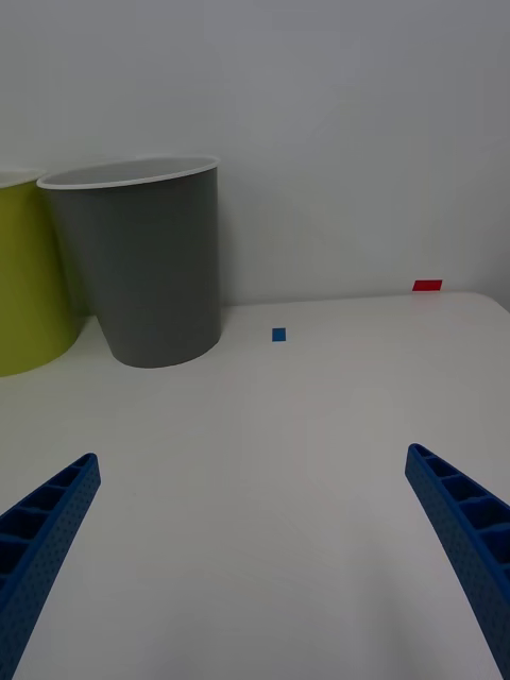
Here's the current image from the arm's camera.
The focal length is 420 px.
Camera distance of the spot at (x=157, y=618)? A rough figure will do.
Somewhere near 28 centimeters.
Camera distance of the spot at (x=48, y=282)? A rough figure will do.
Somewhere near 57 centimeters.
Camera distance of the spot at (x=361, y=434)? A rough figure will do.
Somewhere near 39 centimeters.
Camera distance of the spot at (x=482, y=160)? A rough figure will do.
Somewhere near 53 centimeters.
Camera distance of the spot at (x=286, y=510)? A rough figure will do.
Somewhere near 33 centimeters.
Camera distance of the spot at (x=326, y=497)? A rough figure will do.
Somewhere near 34 centimeters.
